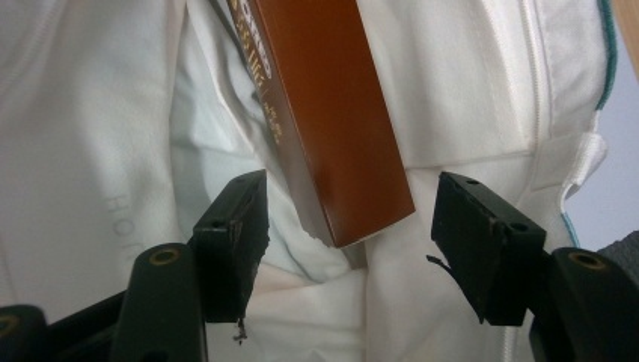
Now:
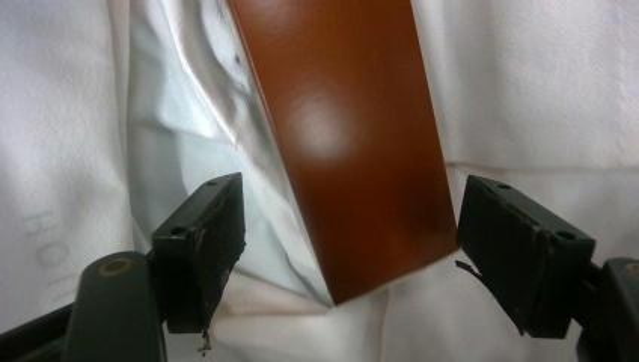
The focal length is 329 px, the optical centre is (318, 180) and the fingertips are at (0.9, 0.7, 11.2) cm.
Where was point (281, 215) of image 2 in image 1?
[284, 212]
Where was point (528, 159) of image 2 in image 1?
[453, 156]
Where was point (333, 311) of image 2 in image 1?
[325, 285]
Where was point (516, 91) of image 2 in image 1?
[440, 113]
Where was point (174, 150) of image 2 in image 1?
[198, 164]
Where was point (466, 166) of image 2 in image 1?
[416, 169]
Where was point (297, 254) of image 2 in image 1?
[297, 243]
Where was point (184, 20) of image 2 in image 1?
[218, 69]
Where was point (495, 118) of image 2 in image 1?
[429, 132]
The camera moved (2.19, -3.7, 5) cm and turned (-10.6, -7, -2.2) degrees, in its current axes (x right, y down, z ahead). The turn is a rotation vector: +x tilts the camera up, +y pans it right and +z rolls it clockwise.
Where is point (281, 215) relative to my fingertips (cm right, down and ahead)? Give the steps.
Same point in image 1: (284, 212)
Lens distortion: small
Corrected for the turn = (284, 212) rotated by (10.6, 7, 2.2) degrees = (324, 150)
Disparity in y = 150 − 215 = -65 px
Pixels from centre = 150 − 180 = -30 px
Depth = (focal length × move down − pixels from centre × move ahead) / disparity = (329 × (-3.7) − (-30) × 5) / (-65) = (-1217.3 − (-150)) / (-65) = -1067.3 / (-65) = 16.4 cm
Right of the camera = (x − centre x) × depth / focal length = (281 − 318) × 16.4 / 329 = -1.8 cm
Down from the camera = (y − centre y) × depth / focal length = (215 − 180) × 16.4 / 329 = 1.7 cm
From the fingertips = (right, down, depth) − fingertips = (-1.8, 1.7, 16.4) − (0.9, 0.7, 11.2) = (-2.7, 1.0, 5.2) cm
Between the fingers? no
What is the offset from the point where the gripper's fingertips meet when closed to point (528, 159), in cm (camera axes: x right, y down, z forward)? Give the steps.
Same point in image 1: (453, 156)
Lens distortion: small
Corrected for the turn = (453, 156) rotated by (10.6, 7, 2.2) degrees = (510, 96)
Disparity in y = 96 − 159 = -63 px
Pixels from centre = 96 − 180 = -84 px
Depth = (focal length × move down − pixels from centre × move ahead) / disparity = (329 × (-3.7) − (-84) × 5) / (-63) = (-1217.3 − (-420)) / (-63) = -797.3 / (-63) = 12.7 cm
Right of the camera = (x − centre x) × depth / focal length = (528 − 318) × 12.7 / 329 = 8.1 cm
Down from the camera = (y − centre y) × depth / focal length = (159 − 180) × 12.7 / 329 = -0.8 cm
From the fingertips = (right, down, depth) − fingertips = (8.1, -0.8, 12.7) − (0.9, 0.7, 11.2) = (7.2, -1.5, 1.5) cm
Between the fingers? no
